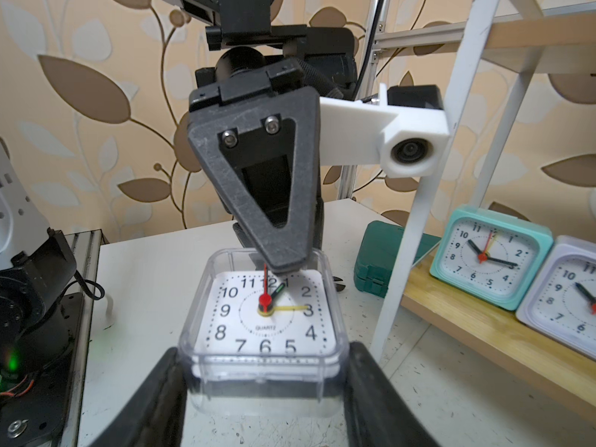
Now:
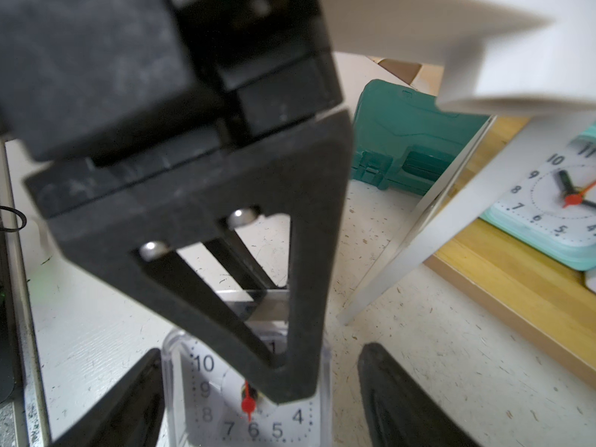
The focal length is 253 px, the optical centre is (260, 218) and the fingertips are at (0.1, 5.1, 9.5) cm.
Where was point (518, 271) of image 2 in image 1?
[468, 309]
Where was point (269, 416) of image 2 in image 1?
[283, 333]
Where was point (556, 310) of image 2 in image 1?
[498, 332]
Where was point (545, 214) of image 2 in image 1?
[476, 272]
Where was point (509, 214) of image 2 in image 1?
[456, 275]
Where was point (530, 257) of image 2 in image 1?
[479, 304]
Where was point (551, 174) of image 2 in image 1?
[466, 244]
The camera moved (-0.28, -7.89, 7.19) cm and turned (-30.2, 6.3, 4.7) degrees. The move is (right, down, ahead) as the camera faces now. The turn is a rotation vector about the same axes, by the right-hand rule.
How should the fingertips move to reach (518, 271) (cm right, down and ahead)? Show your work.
In image 1: (468, 309)
Lens distortion: small
Corrected for the turn = (468, 309) rotated by (30.2, -6.3, -4.7) degrees = (421, 155)
Shift in y = 155 - 271 = -116 px
Pixels from centre = 155 - 218 = -63 px
Depth = (focal length * move down - pixels from centre * move ahead) / shift = (253 * (-7.89) - (-63) * 7.19) / (-116) = (-1996.17 - (-452.97)) / (-116) = -1543.2 / (-116) = 13.3 cm
Right of the camera ≈ 13.6 cm
Down from the camera ≈ 2.6 cm
From the fingertips = (right, down, depth) - fingertips = (13.6, 2.6, 13.3) - (0.1, 5.1, 9.5) = (13.5, -2.5, 3.8) cm
Would closing now pinch that exact spot? no
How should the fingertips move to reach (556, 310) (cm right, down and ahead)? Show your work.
In image 1: (498, 332)
Lens distortion: small
Corrected for the turn = (498, 332) rotated by (30.2, -6.3, -4.7) degrees = (440, 173)
Shift in y = 173 - 310 = -137 px
Pixels from centre = 173 - 218 = -45 px
Depth = (focal length * move down - pixels from centre * move ahead) / shift = (253 * (-7.89) - (-45) * 7.19) / (-137) = (-1996.17 - (-323.55)) / (-137) = -1672.62 / (-137) = 12.2 cm
Right of the camera ≈ 14.4 cm
Down from the camera ≈ 4.2 cm
From the fingertips = (right, down, depth) - fingertips = (14.4, 4.2, 12.2) - (0.1, 5.1, 9.5) = (14.3, -0.9, 2.7) cm
Would closing now pinch that exact spot? no
